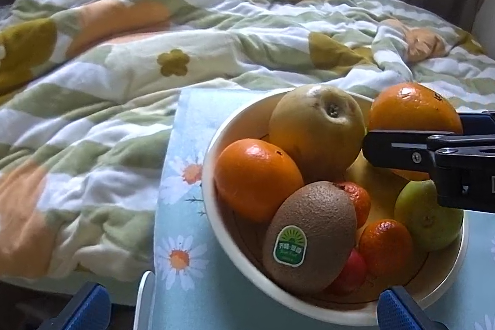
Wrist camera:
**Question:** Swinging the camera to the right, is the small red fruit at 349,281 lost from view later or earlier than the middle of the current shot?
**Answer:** Later

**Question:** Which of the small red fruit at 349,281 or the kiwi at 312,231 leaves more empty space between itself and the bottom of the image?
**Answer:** The kiwi

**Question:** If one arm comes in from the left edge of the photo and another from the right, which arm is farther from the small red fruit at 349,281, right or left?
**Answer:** Left

